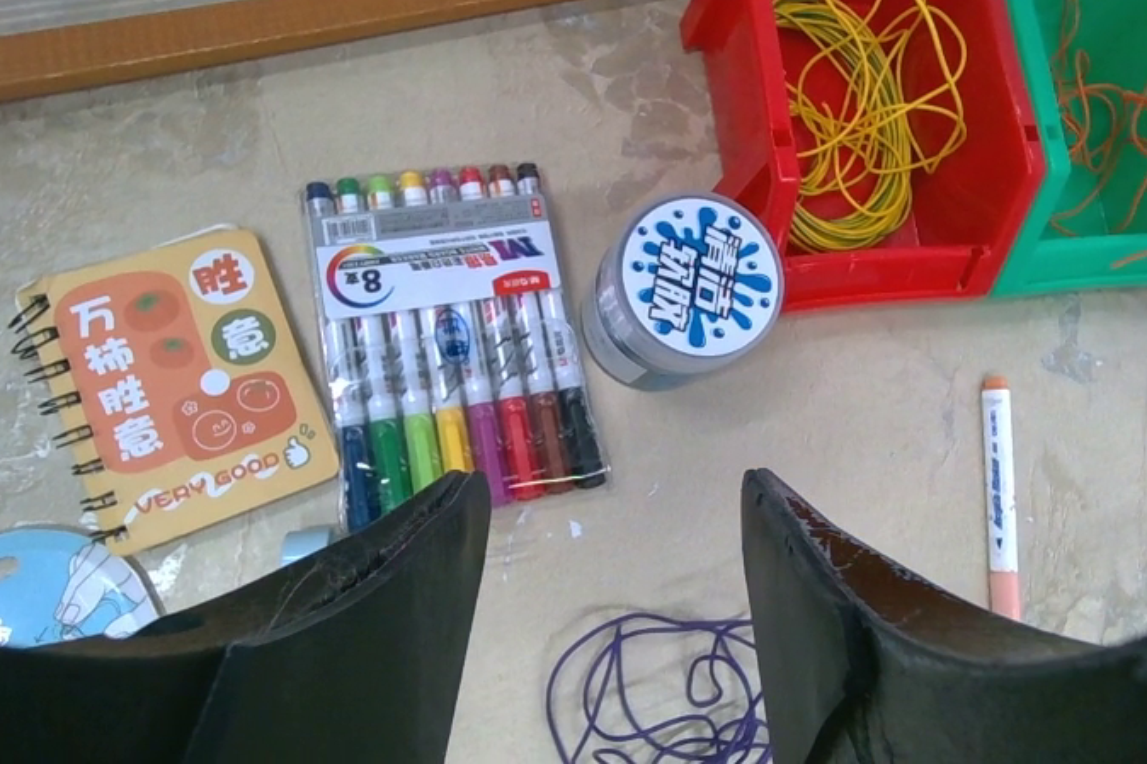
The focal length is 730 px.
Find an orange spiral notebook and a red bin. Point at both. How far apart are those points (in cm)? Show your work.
Orange spiral notebook: at (155, 337), depth ≈ 26.6 cm
Red bin: at (938, 261), depth ≈ 31.9 cm
Difference in the image plane ≈ 30.9 cm
Depth difference = 31.9 - 26.6 = 5.3 cm
Straight-line distance = √(difference in the image plane² + depth difference²) = √(30.9² + 5.3²) = 31.4 cm
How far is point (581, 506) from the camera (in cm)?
30.4
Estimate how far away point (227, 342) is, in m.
0.273
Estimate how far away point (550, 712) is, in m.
0.286
